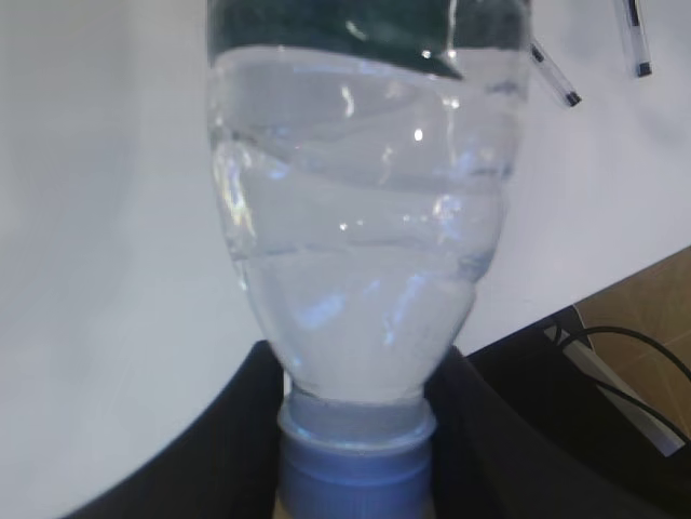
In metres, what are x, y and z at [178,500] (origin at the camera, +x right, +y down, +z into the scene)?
(-0.020, 0.031, 0.064)

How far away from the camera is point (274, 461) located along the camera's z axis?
0.339 feet

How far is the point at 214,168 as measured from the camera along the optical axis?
357 millimetres

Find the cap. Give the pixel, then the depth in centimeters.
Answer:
(356,460), 9.3 centimeters

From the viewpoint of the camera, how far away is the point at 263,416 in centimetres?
9.5

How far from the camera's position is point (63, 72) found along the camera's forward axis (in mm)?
352

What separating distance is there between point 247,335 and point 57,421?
13.2 centimetres

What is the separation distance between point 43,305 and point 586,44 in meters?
0.416

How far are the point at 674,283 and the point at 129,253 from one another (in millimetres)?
1145

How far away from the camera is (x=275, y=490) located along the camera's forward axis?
105mm

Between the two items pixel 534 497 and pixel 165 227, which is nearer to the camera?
pixel 534 497

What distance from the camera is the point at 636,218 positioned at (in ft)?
1.284

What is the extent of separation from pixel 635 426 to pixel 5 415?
2.020 ft

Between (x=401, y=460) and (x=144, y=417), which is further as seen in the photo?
(x=144, y=417)

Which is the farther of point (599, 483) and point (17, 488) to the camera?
point (17, 488)

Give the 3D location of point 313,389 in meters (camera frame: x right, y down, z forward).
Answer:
(-0.006, 0.029, 0.106)

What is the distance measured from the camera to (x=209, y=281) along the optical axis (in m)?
0.358

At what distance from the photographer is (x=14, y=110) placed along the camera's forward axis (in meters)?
0.348
